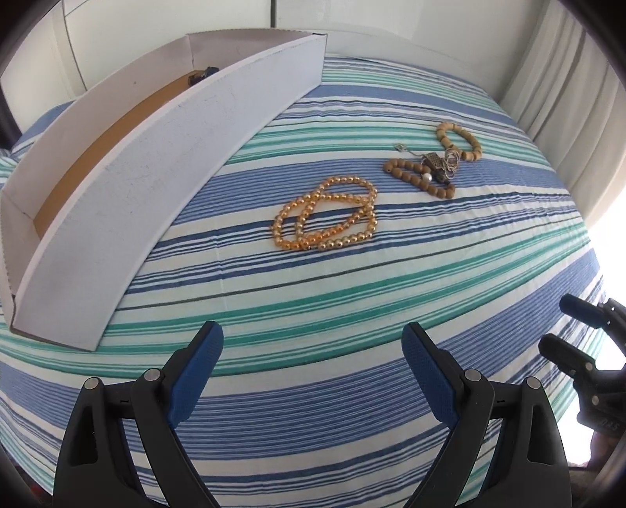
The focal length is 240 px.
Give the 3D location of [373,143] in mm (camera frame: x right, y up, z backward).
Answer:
(78, 143, -268)

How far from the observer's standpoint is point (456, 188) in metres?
0.248

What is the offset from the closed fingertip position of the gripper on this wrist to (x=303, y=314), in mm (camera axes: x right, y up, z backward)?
(-6, -7, -47)

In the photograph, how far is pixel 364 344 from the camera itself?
0.557 feet

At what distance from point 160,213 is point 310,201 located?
0.137 m

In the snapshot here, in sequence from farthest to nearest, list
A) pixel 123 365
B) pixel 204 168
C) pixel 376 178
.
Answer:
pixel 376 178 > pixel 204 168 > pixel 123 365

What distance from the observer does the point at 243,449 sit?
129 mm

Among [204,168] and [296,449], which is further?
[204,168]

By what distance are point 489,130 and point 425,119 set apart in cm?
18.9

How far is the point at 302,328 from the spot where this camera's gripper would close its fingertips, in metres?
0.046

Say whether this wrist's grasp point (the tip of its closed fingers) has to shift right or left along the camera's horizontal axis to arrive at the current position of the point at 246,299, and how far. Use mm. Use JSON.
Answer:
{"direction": "left", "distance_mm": 49}

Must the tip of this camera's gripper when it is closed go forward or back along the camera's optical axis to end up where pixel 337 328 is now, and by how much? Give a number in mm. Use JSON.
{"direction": "forward", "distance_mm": 44}

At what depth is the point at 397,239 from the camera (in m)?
0.209

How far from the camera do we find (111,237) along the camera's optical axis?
0.136m

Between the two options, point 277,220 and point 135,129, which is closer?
point 135,129

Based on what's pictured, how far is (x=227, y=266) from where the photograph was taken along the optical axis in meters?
0.189

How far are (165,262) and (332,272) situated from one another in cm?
14.7

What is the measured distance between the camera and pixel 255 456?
12.7cm

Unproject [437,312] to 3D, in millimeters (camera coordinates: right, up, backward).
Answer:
(108, -46, -183)

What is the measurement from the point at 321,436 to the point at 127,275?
0.205 m

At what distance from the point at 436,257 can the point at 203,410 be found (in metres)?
0.237

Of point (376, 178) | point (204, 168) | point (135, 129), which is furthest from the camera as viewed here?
point (376, 178)

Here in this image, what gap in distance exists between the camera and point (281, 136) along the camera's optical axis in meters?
0.261

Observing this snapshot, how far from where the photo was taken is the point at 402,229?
21.4cm

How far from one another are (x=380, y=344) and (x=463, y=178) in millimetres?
241

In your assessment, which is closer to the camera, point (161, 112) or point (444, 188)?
point (161, 112)

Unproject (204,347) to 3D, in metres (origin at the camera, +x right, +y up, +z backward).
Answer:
(-0.045, -0.038, -0.090)
